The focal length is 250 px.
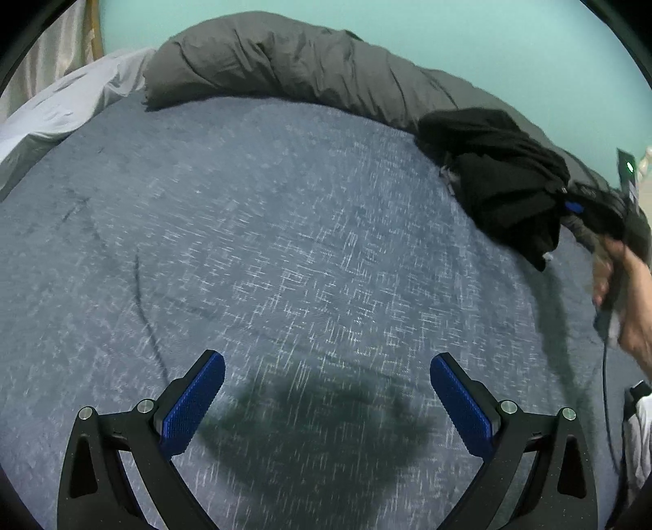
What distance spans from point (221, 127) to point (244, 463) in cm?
47.2

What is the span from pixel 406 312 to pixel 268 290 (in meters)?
0.131

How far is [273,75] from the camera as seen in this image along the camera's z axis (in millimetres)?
387

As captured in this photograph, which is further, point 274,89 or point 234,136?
point 274,89

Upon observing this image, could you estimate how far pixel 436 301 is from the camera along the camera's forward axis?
0.815 feet

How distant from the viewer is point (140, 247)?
0.213 meters

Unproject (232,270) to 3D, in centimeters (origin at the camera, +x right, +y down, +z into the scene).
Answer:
(-8.6, -0.7, 22.1)

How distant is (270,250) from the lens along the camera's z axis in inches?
9.48

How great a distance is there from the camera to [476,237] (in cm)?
32.8

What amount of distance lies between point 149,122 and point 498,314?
70.9 centimetres

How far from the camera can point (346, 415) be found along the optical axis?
173mm

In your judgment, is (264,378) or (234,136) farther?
(234,136)

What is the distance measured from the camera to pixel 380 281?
0.247 meters

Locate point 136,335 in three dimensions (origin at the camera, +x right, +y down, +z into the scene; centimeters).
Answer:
(-16.3, 5.0, 16.7)

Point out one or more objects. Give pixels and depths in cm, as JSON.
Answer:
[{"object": "black garment", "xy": [501, 179], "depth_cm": 29.6}, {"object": "grey duvet", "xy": [293, 65], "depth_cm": 36.9}, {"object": "blue bedspread", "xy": [264, 245], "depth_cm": 24.3}]

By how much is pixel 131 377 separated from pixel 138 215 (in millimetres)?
192

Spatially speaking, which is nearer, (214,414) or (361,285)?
(214,414)

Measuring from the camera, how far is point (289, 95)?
1.407 feet
